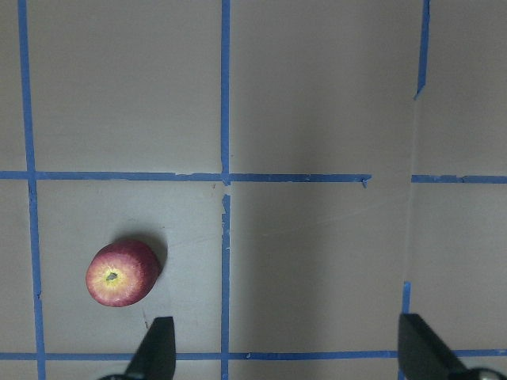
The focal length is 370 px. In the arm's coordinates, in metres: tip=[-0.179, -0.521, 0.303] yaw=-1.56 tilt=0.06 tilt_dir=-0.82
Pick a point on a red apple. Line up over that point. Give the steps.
Red apple: at (123, 271)
Where the gripper would land: (256, 219)
Offset right in the image: about -0.153 m
Offset up in the image: about -0.046 m
Image right, in the arm's axes = (cos(yaw), sin(yaw)) = (cos(-1.56), sin(-1.56)) = (0.011, -1.000)
Image up, in the arm's axes = (-sin(yaw), cos(yaw)) = (1.000, 0.011)
Move = offset right * image right + offset up * image up = -0.153 * (0.011, -1.000) + (-0.046) * (1.000, 0.011) = (-0.048, 0.152) m
Goal = tip + move = (-0.179, -0.521) + (-0.048, 0.152) = (-0.227, -0.369) m
Distance to move = sqrt((-0.048)^2 + 0.152^2) = 0.159 m
Lined up already (within 0.02 m)? 0.159 >= 0.02, so no
